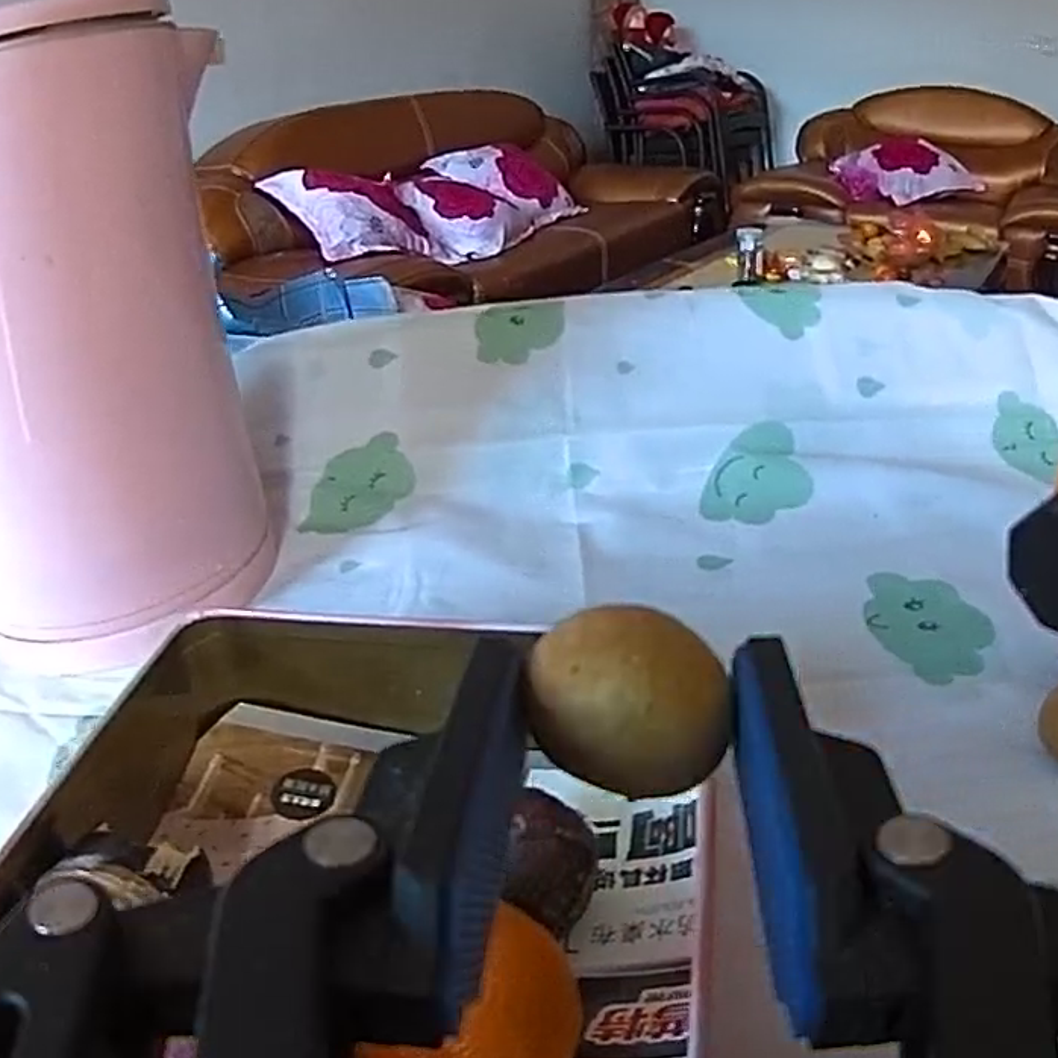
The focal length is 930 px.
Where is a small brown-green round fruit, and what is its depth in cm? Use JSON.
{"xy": [629, 696], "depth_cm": 10.6}
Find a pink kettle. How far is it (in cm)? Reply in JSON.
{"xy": [49, 322], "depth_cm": 25.2}
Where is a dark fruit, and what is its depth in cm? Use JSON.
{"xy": [546, 860], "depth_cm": 18.3}
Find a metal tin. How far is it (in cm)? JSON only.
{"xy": [291, 663], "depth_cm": 24.4}
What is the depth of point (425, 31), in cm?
336.3
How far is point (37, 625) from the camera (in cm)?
27.6
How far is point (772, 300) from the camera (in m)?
0.460
